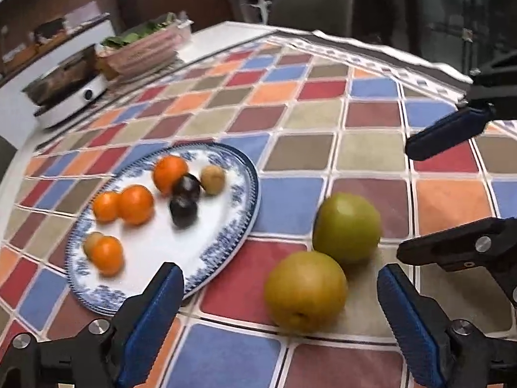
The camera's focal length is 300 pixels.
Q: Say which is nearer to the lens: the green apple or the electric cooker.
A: the green apple
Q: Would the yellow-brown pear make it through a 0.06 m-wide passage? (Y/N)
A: Y
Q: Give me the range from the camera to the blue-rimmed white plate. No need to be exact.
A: 0.25 m
